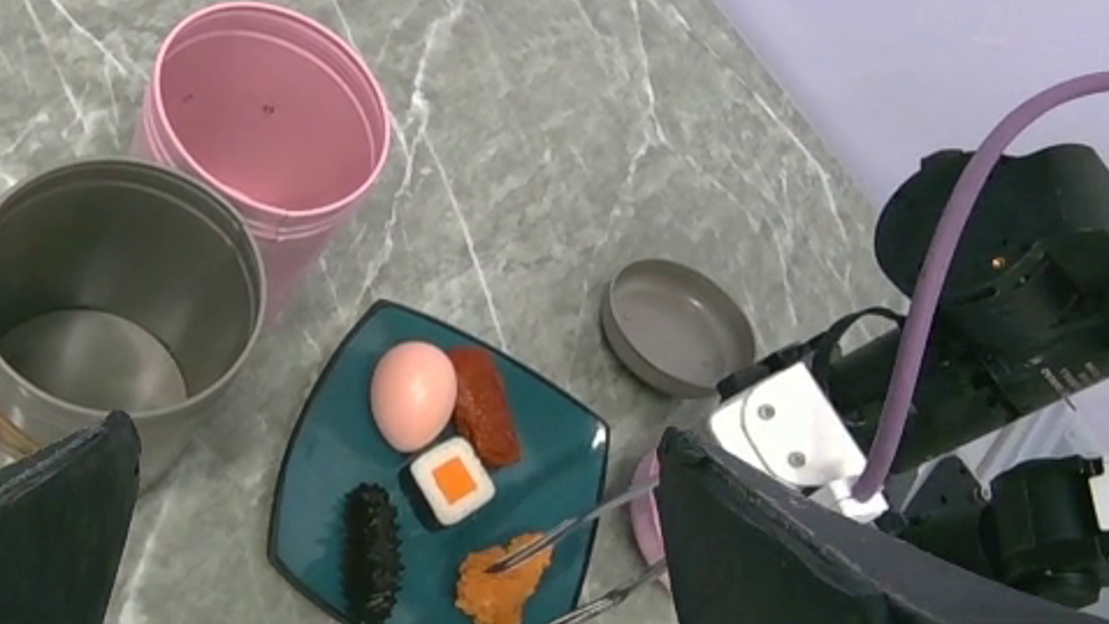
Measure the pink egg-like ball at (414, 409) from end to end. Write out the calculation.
Real size ≈ 5.9 cm
Edge pixels: (414, 342), (414, 451)
Apparent size = 451 − 342 = 109 px
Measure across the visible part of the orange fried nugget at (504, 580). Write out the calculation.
Real size ≈ 4.1 cm
Edge pixels: (465, 562), (532, 593)
Apparent size = √((532 − 465)² + (593 − 562)²) = 74 px
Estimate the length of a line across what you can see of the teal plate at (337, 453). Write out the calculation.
Real size ≈ 18.9 cm
Edge pixels: (292, 432), (589, 559)
Apparent size = √((589 − 292)² + (559 − 432)²) = 323 px
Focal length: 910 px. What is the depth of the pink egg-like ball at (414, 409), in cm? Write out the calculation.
Distance = focal length × real size ÷ apparent size = 910 × 5.9 ÷ 109 = 49.3 cm
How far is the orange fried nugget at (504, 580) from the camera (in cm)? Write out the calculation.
Distance = focal length × real size ÷ apparent size = 910 × 4.1 ÷ 74 = 50.4 cm
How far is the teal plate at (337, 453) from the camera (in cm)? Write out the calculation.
Distance = focal length × real size ÷ apparent size = 910 × 18.9 ÷ 323 = 53.2 cm
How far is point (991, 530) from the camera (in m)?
0.597
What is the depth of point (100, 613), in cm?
13.5
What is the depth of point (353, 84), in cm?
42.3
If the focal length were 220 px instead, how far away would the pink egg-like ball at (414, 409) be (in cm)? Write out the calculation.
Distance = focal length × real size ÷ apparent size = 220 × 5.9 ÷ 109 = 11.9 cm
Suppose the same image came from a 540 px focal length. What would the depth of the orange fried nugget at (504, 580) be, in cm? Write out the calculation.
Distance = focal length × real size ÷ apparent size = 540 × 4.1 ÷ 74 = 29.9 cm
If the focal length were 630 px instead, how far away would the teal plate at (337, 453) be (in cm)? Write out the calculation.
Distance = focal length × real size ÷ apparent size = 630 × 18.9 ÷ 323 = 36.9 cm
